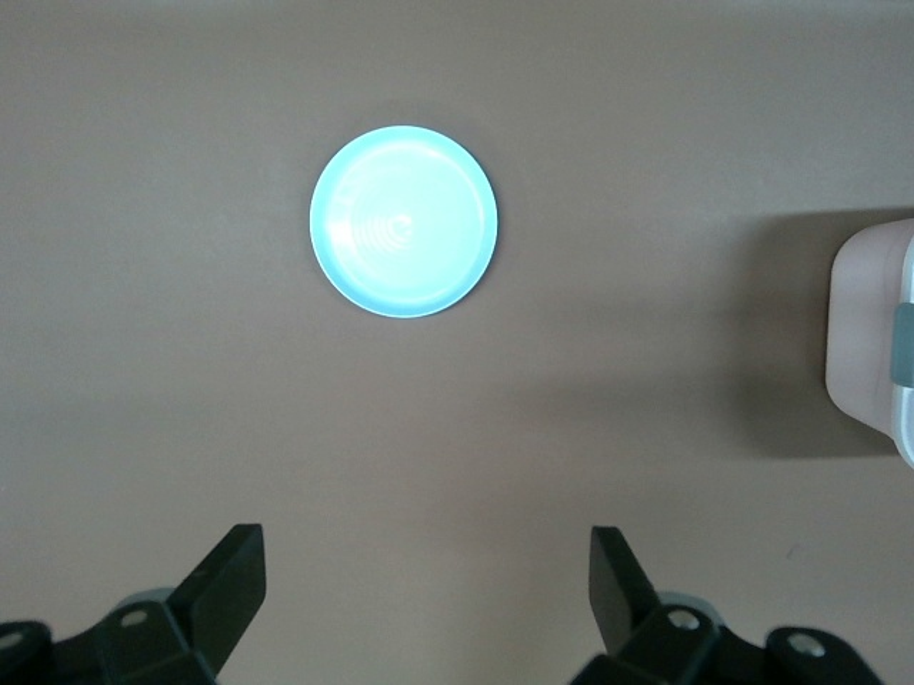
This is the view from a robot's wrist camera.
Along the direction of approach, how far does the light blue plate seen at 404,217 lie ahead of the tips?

around 16.1 inches

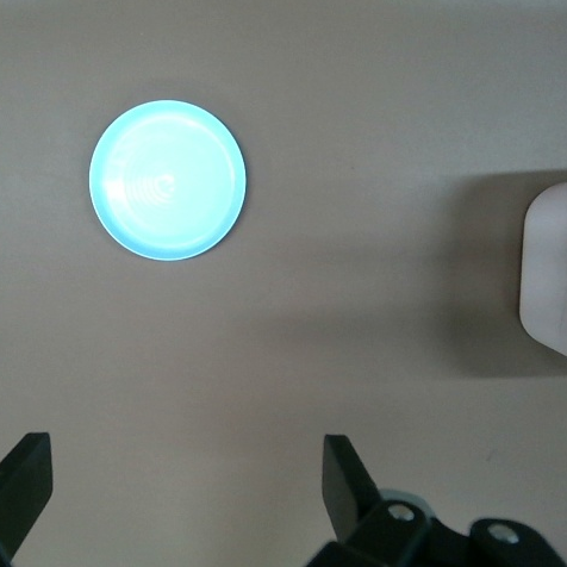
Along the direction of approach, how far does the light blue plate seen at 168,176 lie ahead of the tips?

around 16.1 inches

